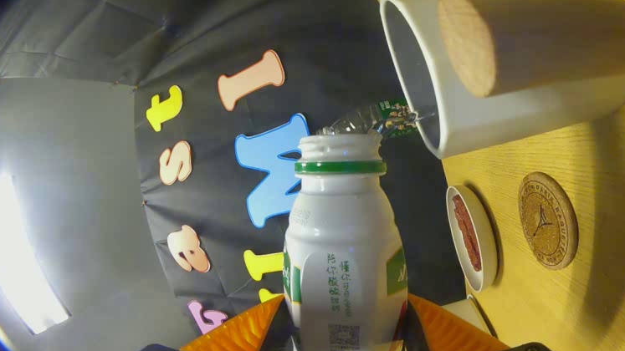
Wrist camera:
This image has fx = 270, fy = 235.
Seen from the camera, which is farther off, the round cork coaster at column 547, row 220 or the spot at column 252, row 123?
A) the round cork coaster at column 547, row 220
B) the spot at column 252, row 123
B
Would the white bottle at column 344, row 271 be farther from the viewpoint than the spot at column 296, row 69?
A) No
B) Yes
A
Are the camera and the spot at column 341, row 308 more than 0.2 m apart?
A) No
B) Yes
A
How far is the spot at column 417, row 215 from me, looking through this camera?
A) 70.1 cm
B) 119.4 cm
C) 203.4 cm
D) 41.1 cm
A
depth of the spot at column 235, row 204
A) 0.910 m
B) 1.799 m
A
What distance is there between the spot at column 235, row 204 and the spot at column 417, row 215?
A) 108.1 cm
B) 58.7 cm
B
